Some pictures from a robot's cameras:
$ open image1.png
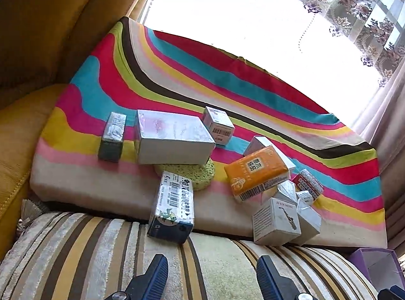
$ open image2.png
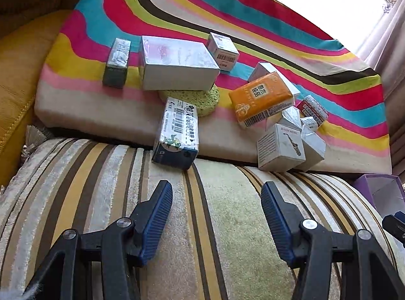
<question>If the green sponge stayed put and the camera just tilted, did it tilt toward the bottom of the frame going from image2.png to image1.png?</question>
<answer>No.</answer>
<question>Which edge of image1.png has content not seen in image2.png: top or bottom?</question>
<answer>Top.</answer>
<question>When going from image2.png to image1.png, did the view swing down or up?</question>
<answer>Up.</answer>
